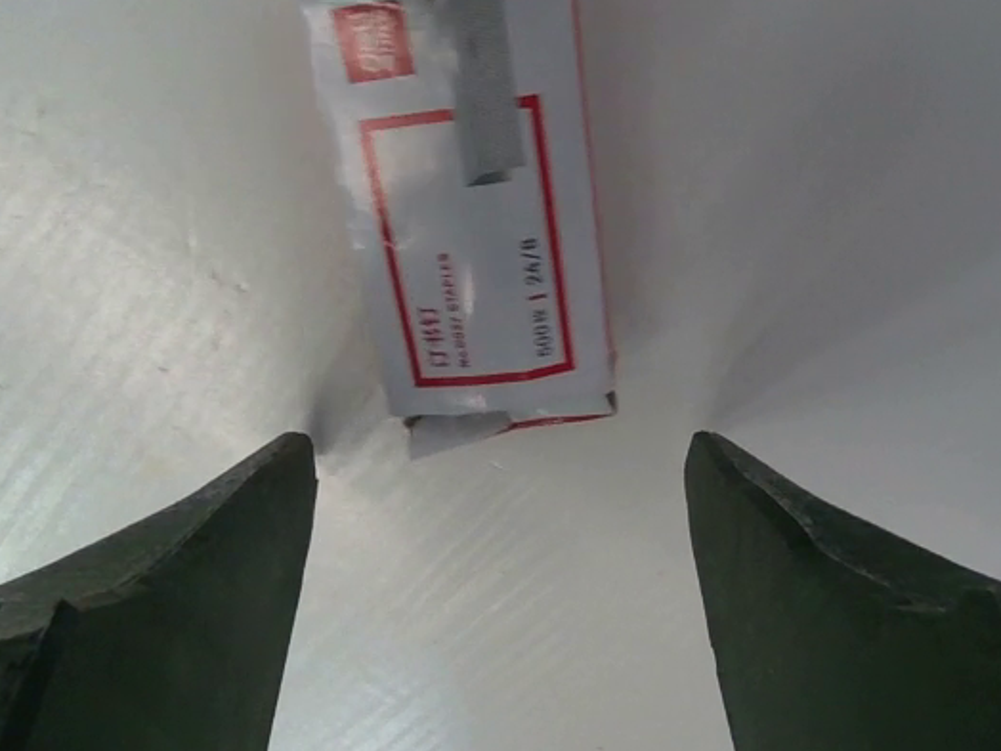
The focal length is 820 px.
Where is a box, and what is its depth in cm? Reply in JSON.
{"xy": [444, 20], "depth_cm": 11.1}
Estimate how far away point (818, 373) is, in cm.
15.3
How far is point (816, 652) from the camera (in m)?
0.09
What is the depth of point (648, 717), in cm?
18.9
